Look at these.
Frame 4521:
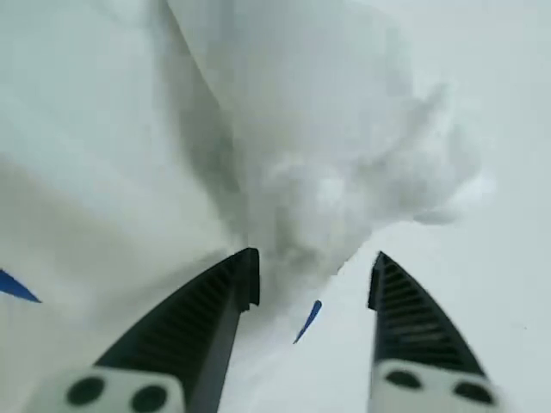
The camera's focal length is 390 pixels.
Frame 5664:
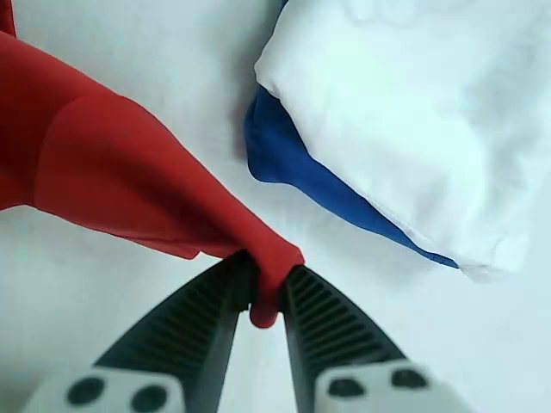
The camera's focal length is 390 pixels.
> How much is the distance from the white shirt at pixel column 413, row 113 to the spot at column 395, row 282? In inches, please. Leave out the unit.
4.5
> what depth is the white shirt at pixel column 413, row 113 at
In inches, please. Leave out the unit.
7.2
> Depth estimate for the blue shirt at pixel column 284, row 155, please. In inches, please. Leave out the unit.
7.9
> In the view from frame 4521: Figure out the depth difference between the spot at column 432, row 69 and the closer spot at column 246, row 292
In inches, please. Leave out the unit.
2.4
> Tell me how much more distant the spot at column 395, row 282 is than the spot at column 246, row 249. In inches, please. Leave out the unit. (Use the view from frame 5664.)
4.5
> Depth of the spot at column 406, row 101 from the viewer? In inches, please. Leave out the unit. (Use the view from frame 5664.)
7.1
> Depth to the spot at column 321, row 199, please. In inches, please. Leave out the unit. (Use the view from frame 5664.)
8.3
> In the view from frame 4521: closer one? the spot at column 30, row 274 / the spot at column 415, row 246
spot at column 30, row 274
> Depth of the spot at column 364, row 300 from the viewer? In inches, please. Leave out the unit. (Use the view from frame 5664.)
9.8
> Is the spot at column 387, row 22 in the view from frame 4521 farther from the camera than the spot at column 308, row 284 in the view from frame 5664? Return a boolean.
true
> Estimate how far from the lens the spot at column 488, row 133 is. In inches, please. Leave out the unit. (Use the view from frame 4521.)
7.9
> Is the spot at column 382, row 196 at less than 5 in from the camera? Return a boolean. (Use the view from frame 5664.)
false
